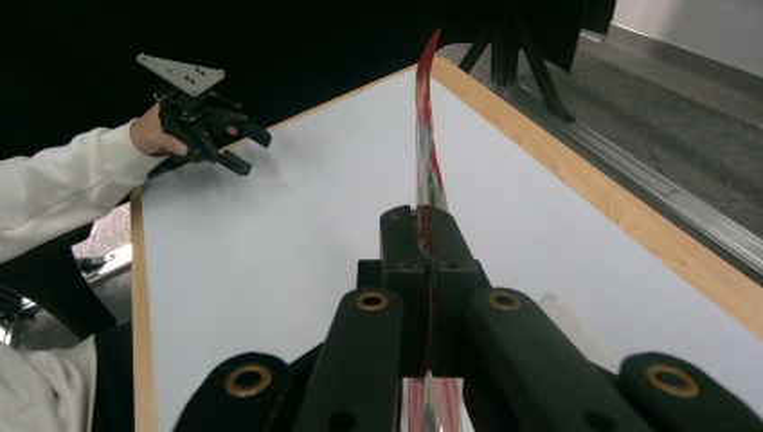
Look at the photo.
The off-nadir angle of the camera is 40 deg.
